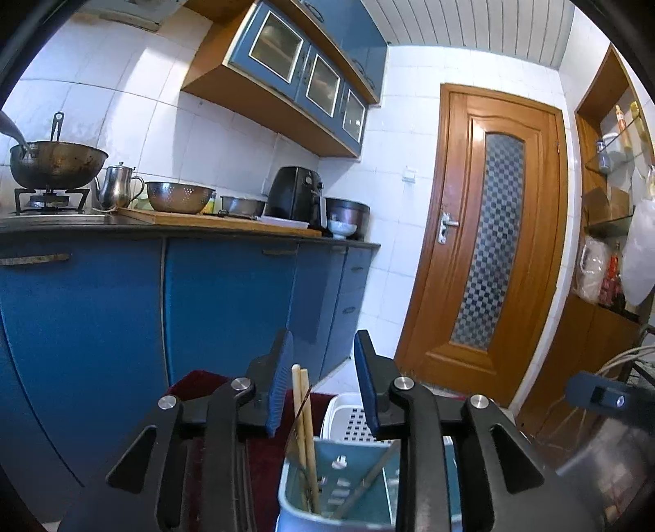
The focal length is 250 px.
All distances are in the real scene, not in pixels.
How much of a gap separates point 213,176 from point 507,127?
5.519ft

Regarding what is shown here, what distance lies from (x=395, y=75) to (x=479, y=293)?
1.569 meters

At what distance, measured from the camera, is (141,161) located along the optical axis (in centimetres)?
67.7

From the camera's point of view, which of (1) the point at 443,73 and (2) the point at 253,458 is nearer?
(2) the point at 253,458

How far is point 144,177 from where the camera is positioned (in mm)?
712

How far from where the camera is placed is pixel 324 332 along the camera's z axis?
1.195 metres

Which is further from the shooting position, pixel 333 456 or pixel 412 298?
pixel 412 298

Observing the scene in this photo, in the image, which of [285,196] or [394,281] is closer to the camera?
[285,196]

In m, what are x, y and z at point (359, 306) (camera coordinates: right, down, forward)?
(0.205, 0.206, 1.554)

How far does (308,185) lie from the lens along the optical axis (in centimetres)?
109.5

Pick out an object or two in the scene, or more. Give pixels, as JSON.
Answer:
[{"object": "pale blue utensil holder", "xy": [299, 512]}]

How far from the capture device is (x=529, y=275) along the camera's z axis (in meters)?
1.085

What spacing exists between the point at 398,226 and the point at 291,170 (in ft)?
2.397

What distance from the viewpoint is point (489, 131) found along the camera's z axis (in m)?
1.112

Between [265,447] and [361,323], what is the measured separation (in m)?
1.398

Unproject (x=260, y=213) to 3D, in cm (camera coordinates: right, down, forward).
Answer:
(-27.3, -25.0, 100.0)

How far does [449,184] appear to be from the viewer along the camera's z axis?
128.1cm

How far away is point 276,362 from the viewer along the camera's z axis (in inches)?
3.77
